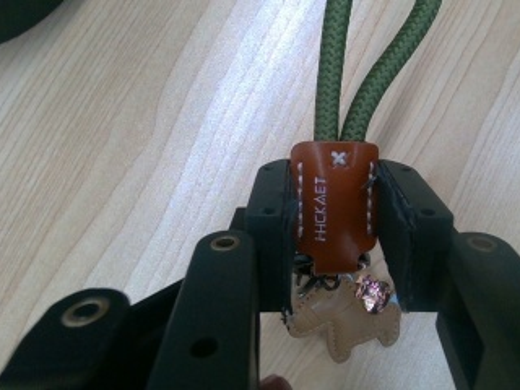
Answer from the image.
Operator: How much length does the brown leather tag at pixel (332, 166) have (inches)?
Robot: 1.3 inches
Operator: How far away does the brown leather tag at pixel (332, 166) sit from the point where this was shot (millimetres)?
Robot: 88 millimetres
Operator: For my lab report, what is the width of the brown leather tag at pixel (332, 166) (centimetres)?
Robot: 2.0 centimetres
